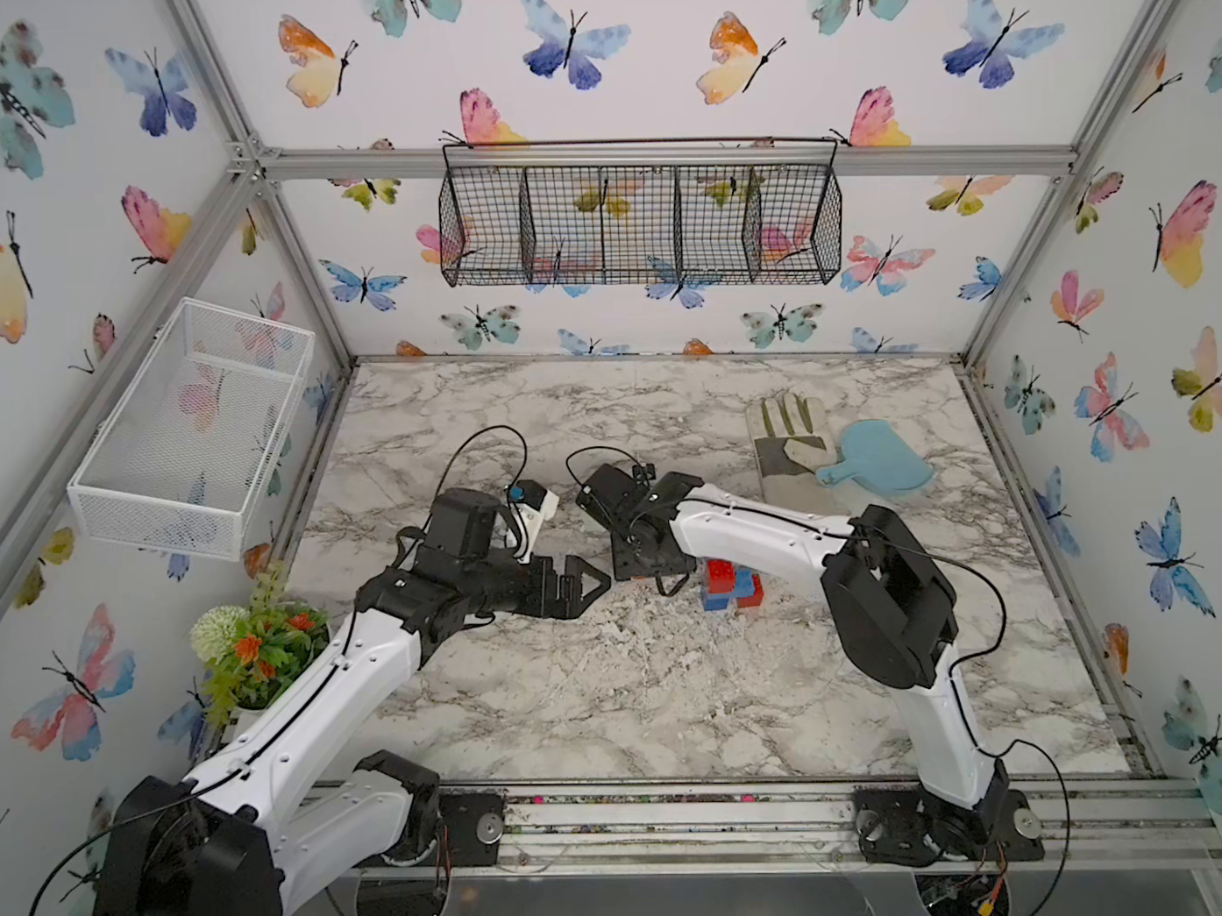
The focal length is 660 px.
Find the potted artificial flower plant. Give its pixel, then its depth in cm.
(252, 653), 69.1 cm
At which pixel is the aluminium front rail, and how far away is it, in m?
(723, 825), 0.764 m
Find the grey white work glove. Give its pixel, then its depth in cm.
(803, 424), 112.3 cm
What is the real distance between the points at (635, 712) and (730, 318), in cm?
69.8
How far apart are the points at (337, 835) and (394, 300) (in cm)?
86.2
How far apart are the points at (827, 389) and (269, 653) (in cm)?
94.0
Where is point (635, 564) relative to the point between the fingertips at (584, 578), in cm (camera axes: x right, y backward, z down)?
6.3, -4.2, -0.8
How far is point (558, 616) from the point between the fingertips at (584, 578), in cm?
9.9
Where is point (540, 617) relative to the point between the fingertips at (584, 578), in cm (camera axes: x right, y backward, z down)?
-4.0, 10.4, 1.6
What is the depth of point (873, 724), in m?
0.832
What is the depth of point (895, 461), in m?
1.089
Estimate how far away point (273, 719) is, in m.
0.465
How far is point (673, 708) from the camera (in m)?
0.845
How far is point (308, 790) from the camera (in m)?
0.461
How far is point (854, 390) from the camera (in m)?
1.184
